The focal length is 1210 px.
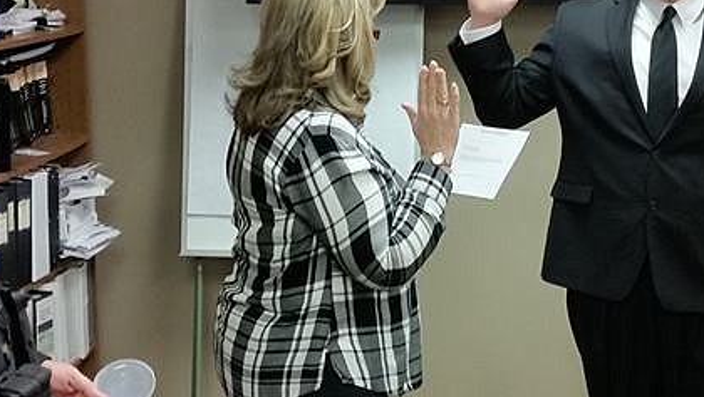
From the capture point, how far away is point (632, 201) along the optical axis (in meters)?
2.50

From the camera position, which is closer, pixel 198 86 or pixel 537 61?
pixel 537 61

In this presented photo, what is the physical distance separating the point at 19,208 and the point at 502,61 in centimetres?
128

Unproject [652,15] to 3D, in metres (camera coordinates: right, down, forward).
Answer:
(0.64, -0.39, 2.53)

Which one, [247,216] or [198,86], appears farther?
[198,86]

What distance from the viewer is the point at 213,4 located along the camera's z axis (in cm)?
341

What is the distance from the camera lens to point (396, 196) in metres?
2.01

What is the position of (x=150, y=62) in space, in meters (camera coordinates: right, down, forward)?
(-0.57, -0.39, 3.55)

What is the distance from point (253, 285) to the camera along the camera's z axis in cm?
208

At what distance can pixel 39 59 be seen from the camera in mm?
3389

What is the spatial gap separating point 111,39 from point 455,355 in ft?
4.44

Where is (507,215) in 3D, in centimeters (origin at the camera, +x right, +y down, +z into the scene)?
(45, 5, 349)

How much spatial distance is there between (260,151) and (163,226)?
172 cm

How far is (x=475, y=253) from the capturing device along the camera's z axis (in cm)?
352

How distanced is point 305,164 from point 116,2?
178 centimetres

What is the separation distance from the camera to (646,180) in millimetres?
2484

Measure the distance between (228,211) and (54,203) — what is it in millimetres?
463

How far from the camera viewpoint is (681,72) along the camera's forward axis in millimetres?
2474

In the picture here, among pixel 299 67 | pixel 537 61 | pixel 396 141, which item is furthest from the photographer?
pixel 396 141

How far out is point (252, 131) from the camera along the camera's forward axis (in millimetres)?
1993

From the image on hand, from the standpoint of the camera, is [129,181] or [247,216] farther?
[129,181]

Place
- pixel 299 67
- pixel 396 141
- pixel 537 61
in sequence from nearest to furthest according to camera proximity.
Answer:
1. pixel 299 67
2. pixel 537 61
3. pixel 396 141

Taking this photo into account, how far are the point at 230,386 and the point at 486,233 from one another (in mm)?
1549
